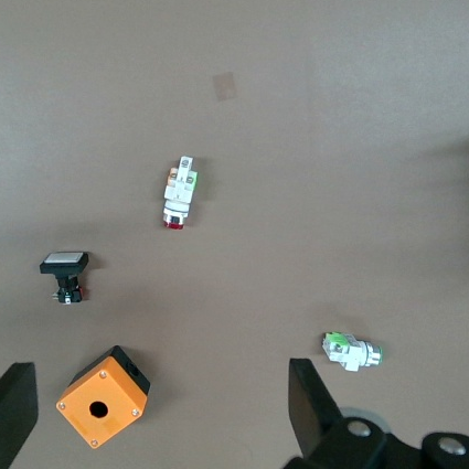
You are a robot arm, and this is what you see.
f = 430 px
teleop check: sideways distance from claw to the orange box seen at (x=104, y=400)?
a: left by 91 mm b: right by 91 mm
a
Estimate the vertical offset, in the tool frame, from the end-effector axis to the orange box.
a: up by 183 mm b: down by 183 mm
b
